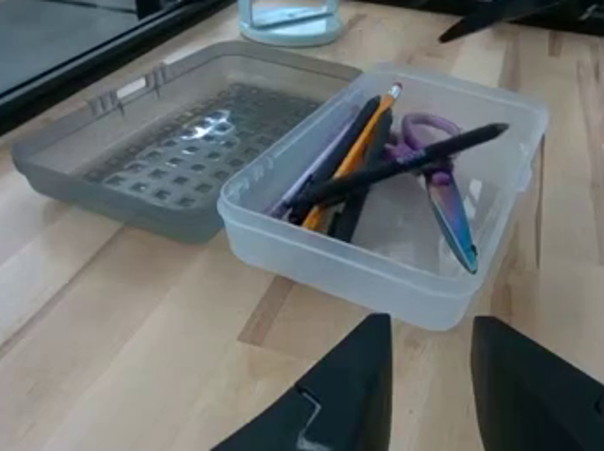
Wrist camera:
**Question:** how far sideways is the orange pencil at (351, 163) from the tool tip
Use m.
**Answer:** Something like 0.029 meters left.

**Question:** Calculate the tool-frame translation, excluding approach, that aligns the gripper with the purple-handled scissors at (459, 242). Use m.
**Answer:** Shift 0.025 meters right and 0.034 meters down.

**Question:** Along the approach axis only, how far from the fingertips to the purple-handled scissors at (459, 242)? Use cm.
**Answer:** The purple-handled scissors at (459, 242): 14.8 centimeters.

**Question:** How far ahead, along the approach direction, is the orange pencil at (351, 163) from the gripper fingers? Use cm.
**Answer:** The orange pencil at (351, 163) is 23.9 centimeters ahead.

